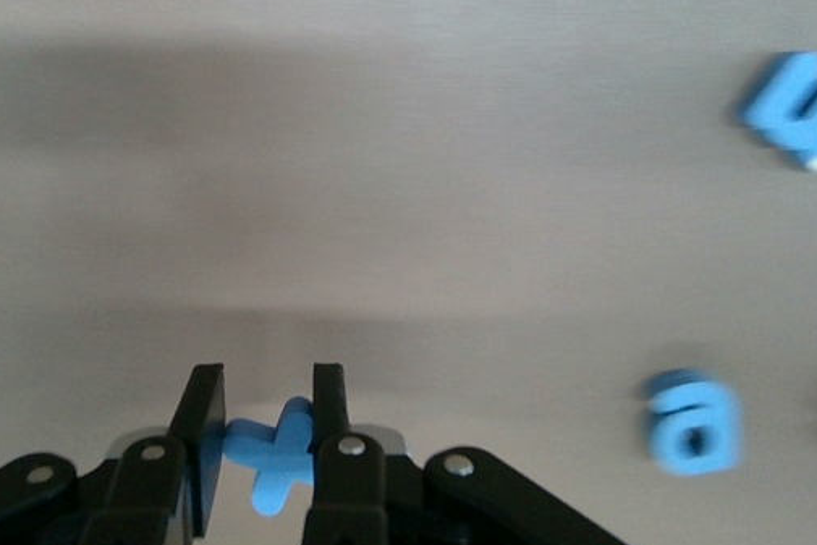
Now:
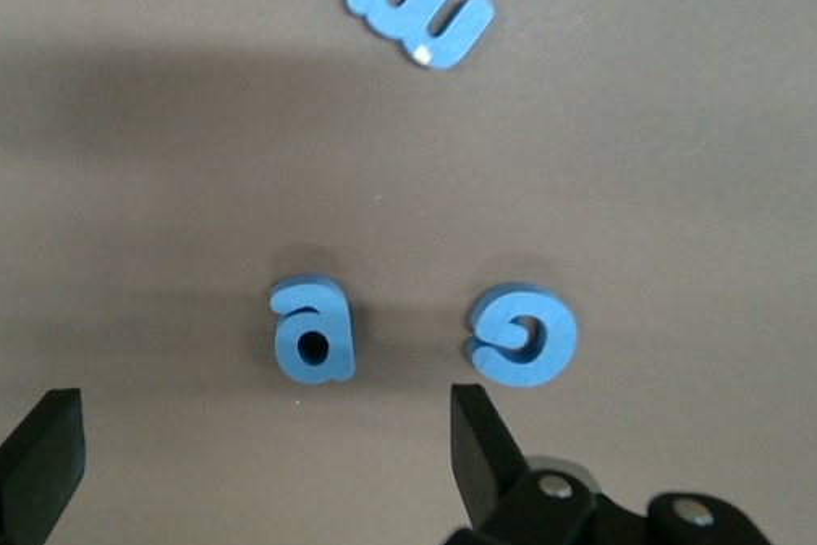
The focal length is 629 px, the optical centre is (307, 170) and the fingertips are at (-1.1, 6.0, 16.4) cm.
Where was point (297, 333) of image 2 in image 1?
[681, 429]
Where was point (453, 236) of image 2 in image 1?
out of view
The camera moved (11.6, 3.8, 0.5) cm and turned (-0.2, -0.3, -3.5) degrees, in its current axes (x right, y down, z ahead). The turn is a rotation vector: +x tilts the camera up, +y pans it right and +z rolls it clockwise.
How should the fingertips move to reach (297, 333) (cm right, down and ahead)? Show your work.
Match in image 1: (681, 429)
Lens distortion: small
Without the rotation = (681, 429) rotated by (0.2, 0.3, 3.5) degrees = (668, 450)
Shift in x = 668 - 297 = 371 px
Pixels from centre = 668 - 307 = 361 px
Depth = (focal length × move right - pixels from centre × move ahead) / shift = (629 × 11.6 - 361 × 0.5) / 371 = (7296.4 - 180.5) / 371 = 7115.9 / 371 = 19.2 cm
Right of the camera = (x - centre x) × depth / focal length = (297 - 307) × 19.2 / 629 = -0.3 cm
Down from the camera = (y - centre y) × depth / focal length = (333 - 170) × 19.2 / 629 = 5.0 cm
Offset = (right, down, depth) - fingertips = (-0.3, 5.0, 19.2) - (-1.1, 6.0, 16.4) = (0.8, -1.0, 2.8) cm
Between the fingers? no
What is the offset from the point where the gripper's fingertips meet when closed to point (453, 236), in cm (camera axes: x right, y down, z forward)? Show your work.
Match in image 1: out of view, so can't triangulate
Depth ≈ 19.0 cm
Right of the camera = (x - centre x) × depth / focal length = (453 - 307) × 19.0 / 629 = 4.4 cm
Down from the camera = (y - centre y) × depth / focal length = (236 - 170) × 19.0 / 629 = 2.0 cm
Offset = (right, down, depth) - fingertips = (4.4, 2.0, 19.0) - (-1.1, 6.0, 16.4) = (5.5, -4.0, 2.6) cm
Between the fingers? no
